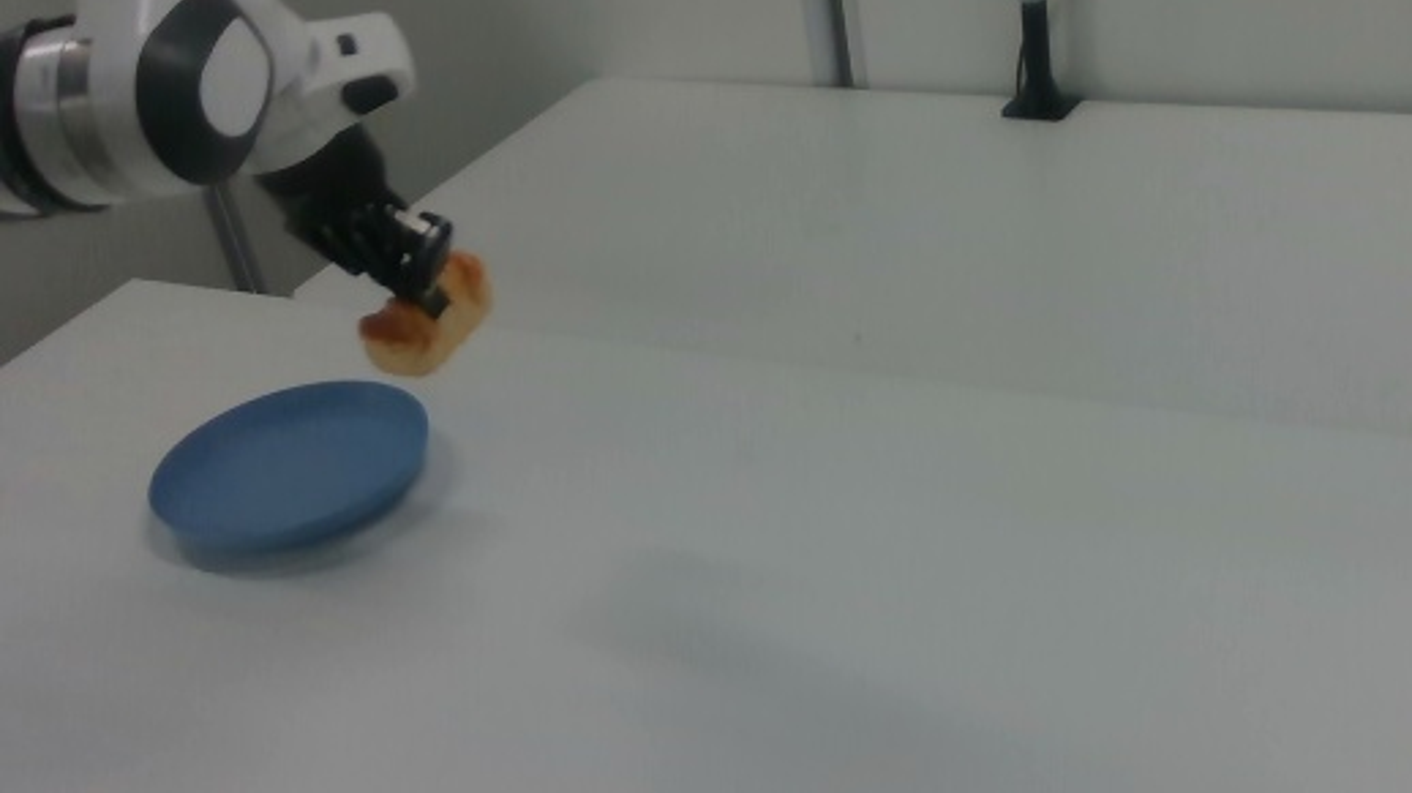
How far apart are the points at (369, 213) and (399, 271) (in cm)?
5.9
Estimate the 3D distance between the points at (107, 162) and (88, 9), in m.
0.079
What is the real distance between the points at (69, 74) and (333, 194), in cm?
19.6
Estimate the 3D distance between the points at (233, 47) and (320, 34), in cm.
12.4
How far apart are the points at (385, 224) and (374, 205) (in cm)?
1.6
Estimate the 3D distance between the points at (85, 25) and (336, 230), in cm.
24.6
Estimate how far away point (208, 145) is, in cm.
87.2
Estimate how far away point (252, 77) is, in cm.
89.9
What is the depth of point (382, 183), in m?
1.053
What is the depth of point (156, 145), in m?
0.855
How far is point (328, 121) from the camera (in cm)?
98.8
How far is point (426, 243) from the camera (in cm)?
106.4
